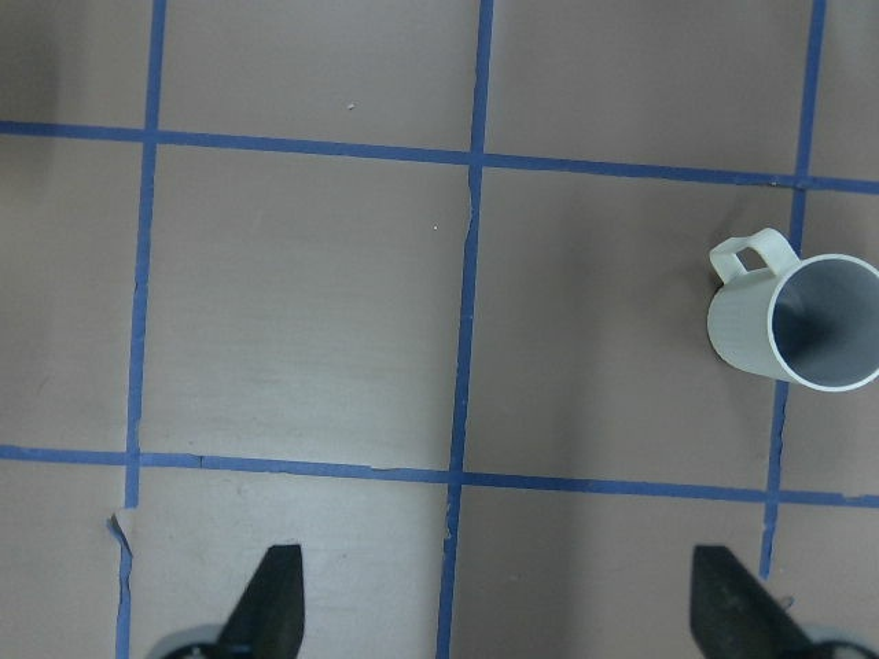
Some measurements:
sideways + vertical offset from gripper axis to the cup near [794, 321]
24.8 cm right / 2.9 cm up
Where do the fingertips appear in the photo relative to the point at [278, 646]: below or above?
above
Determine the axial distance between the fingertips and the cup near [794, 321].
32.3 cm
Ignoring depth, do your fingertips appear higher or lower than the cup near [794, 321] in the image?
lower
